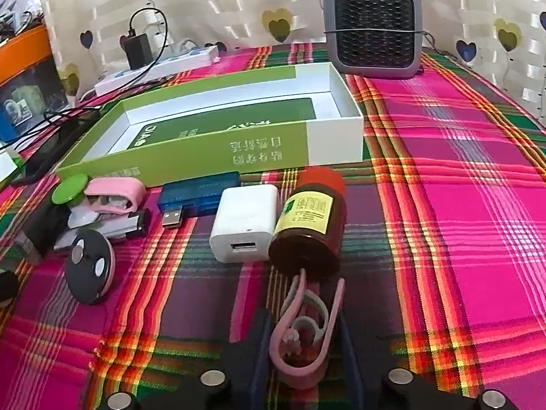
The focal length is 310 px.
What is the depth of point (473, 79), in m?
0.36
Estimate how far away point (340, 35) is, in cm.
30.6
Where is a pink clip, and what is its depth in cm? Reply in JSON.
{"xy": [308, 376], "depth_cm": 10.3}
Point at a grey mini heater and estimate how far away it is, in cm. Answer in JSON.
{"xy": [373, 14], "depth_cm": 28.2}
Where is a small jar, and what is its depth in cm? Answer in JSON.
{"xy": [308, 232], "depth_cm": 12.7}
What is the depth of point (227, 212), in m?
0.16
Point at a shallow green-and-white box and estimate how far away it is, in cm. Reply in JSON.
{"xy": [184, 115], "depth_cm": 30.1}
